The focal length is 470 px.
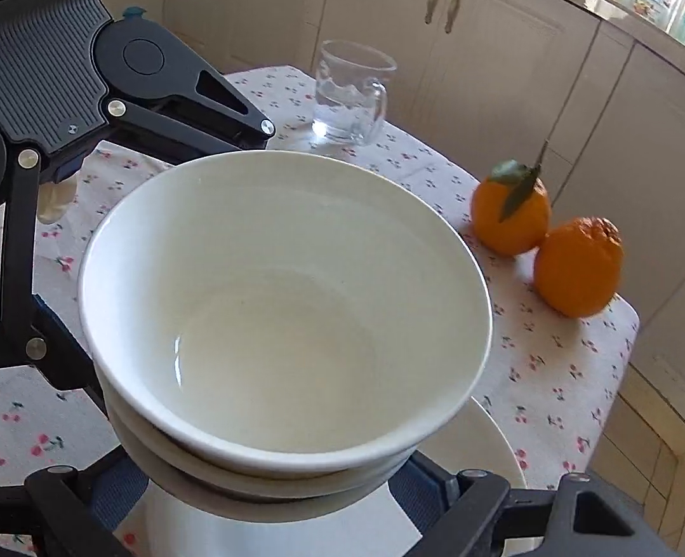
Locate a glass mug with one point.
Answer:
(349, 94)

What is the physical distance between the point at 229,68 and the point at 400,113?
0.748 meters

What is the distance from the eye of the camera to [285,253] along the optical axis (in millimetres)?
153

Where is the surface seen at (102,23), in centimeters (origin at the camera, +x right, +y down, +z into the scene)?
(-8.1, -9.5, 13.7)

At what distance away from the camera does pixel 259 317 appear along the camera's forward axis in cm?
14.7

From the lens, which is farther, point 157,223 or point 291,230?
point 291,230

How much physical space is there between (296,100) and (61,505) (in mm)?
548

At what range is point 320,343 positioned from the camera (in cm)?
14.6

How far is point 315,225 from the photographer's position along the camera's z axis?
15.3cm

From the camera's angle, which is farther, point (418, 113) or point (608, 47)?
point (418, 113)

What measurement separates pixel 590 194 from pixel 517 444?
3.041 feet

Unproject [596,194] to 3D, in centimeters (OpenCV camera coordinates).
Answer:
(61.0, -21.2, 100.3)

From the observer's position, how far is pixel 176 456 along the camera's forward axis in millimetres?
85

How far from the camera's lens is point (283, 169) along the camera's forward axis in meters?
0.146

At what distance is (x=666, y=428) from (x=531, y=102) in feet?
3.028

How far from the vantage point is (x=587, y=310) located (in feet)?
1.216

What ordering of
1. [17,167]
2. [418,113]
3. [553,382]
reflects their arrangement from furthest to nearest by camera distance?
[418,113] > [553,382] > [17,167]

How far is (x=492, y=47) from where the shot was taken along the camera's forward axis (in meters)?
1.014
